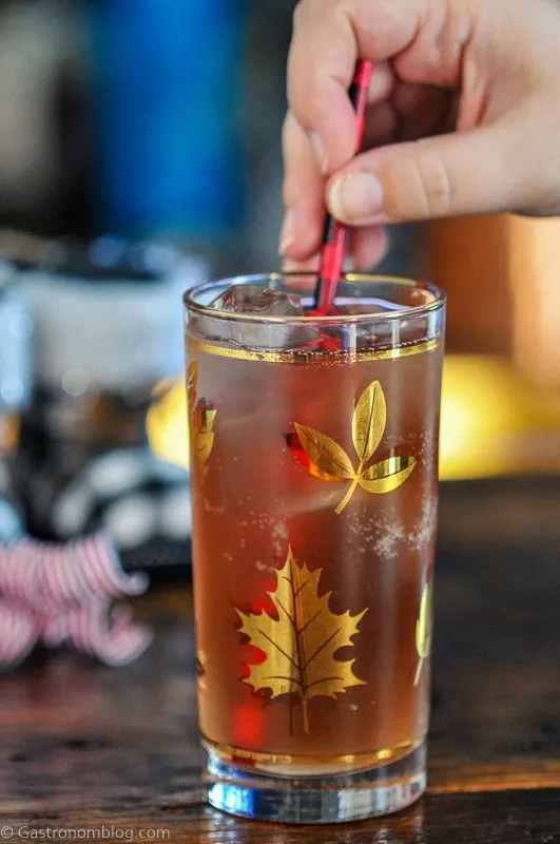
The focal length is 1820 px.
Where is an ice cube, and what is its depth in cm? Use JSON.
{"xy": [264, 309], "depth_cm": 46.9}
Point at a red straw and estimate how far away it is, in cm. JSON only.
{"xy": [330, 224], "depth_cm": 51.5}
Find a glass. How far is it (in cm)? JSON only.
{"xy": [316, 544], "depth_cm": 45.3}
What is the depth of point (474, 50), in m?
0.532
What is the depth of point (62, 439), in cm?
65.0
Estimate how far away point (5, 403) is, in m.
0.648
